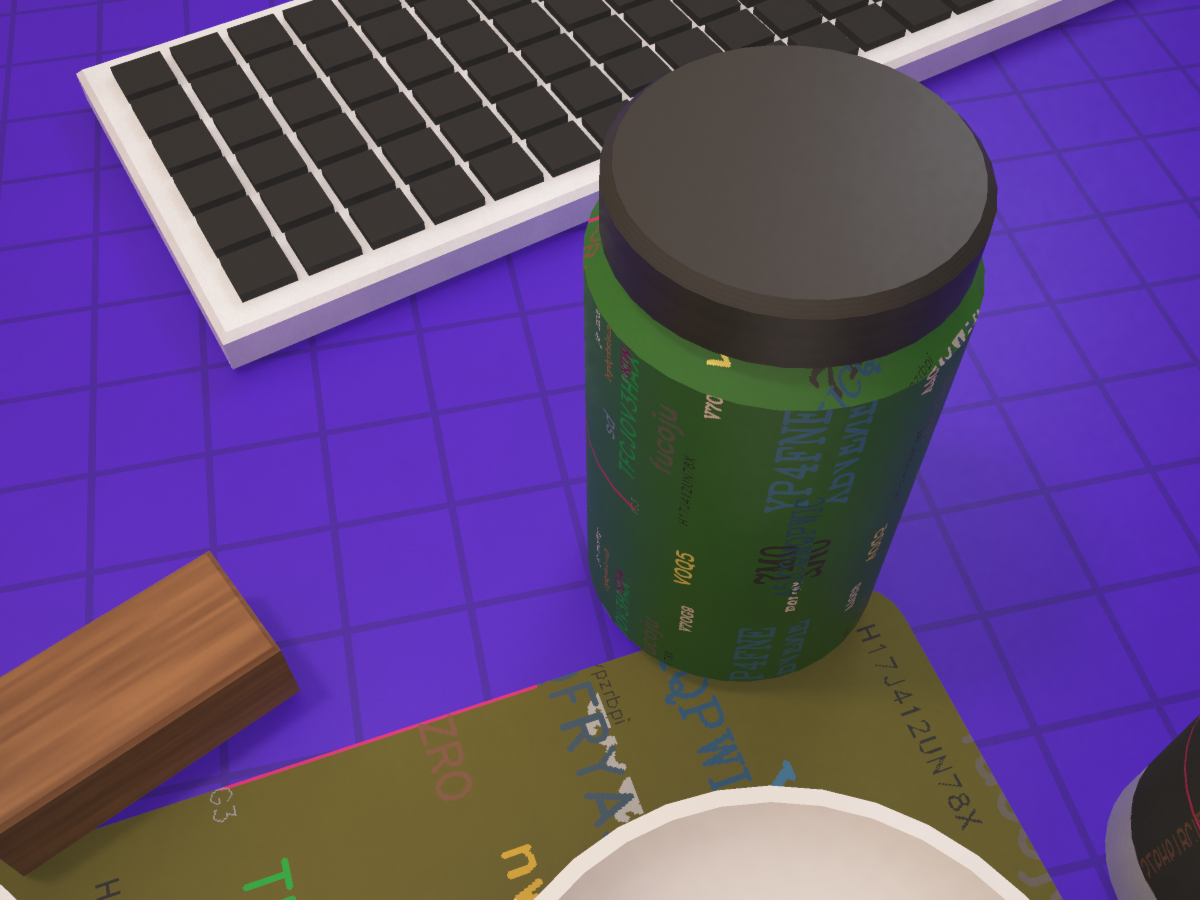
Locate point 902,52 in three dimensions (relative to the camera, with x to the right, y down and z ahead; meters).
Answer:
(0.096, -0.126, 0.383)

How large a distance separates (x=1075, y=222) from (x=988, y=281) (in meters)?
0.039

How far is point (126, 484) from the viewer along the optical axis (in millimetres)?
304

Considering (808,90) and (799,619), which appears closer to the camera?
(808,90)

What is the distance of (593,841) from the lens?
251 mm

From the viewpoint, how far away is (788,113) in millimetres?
195

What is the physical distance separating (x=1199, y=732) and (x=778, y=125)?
13.2cm

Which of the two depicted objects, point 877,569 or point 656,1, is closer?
point 877,569

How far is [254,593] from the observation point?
0.938ft

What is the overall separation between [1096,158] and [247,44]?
268mm

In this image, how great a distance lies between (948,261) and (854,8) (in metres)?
0.250

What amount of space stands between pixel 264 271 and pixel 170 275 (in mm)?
40

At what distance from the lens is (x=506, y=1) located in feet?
1.290

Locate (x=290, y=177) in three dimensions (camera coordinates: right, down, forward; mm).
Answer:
(-89, -79, 348)

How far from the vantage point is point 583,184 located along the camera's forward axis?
34.7 cm

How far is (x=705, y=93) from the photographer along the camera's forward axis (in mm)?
198

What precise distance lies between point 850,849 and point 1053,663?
8.4 centimetres

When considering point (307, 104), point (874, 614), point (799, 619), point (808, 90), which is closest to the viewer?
point (808, 90)

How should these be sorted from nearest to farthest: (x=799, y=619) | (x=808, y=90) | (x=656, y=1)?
(x=808, y=90) → (x=799, y=619) → (x=656, y=1)

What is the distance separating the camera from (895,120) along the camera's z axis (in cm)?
19.4

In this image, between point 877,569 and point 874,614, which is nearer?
point 877,569

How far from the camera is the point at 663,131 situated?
0.192 m

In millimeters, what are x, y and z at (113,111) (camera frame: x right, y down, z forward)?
(-148, -103, 366)
